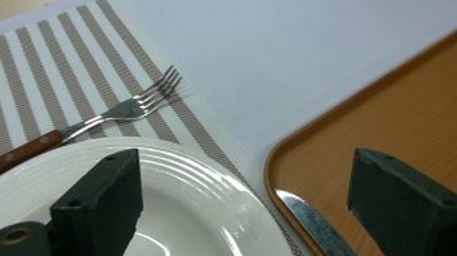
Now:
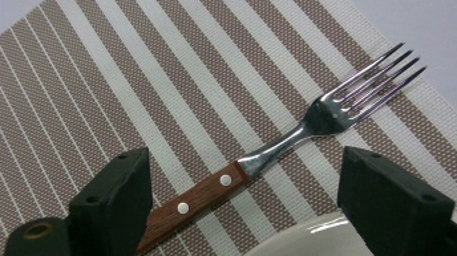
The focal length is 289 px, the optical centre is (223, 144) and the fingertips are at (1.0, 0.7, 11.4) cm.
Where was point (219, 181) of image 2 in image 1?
[40, 138]
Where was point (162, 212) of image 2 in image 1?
out of view
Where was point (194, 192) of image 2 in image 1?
[23, 147]
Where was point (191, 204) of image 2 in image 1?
[17, 154]
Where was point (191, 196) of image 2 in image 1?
[20, 149]
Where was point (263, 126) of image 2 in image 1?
[85, 111]
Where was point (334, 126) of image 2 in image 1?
[133, 114]
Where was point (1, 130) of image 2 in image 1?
out of view
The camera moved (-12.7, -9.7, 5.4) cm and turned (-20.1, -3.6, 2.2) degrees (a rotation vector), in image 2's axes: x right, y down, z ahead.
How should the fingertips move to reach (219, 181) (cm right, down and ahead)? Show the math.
Match in image 1: (40, 138)
Lens distortion: small
Corrected for the turn = (40, 138) rotated by (20.1, 3.6, -2.2) degrees = (51, 41)
Parallax in x = 51 - 219 = -168 px
Pixels from centre = 51 - 223 = -172 px
Depth = (focal length · move right - pixels from centre · move ahead) / parallax = (289 · (-12.7) - (-172) · 5.4) / (-168) = (-3670.3 - (-928.8)) / (-168) = -2741.5 / (-168) = 16.3 cm
Right of the camera = (x - centre x) · depth / focal length = (219 - 223) · 16.3 / 289 = -0.2 cm
Down from the camera = (y - centre y) · depth / focal length = (181 - 144) · 16.3 / 289 = 2.1 cm
Offset = (right, down, depth) - fingertips = (-0.2, 2.1, 16.3) - (1.0, 0.7, 11.4) = (-1.2, 1.4, 4.9) cm
Between the fingers? no
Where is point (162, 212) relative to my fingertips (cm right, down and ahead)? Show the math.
Match in image 1: out of view, so can't triangulate
Depth by eye ≈ 15.7 cm
Right of the camera = (x - centre x) · depth / focal length = (162 - 223) · 15.7 / 289 = -3.3 cm
Down from the camera = (y - centre y) · depth / focal length = (212 - 144) · 15.7 / 289 = 3.7 cm
Offset = (right, down, depth) - fingertips = (-3.3, 3.7, 15.7) - (1.0, 0.7, 11.4) = (-4.3, 3.0, 4.3) cm
Between the fingers? no
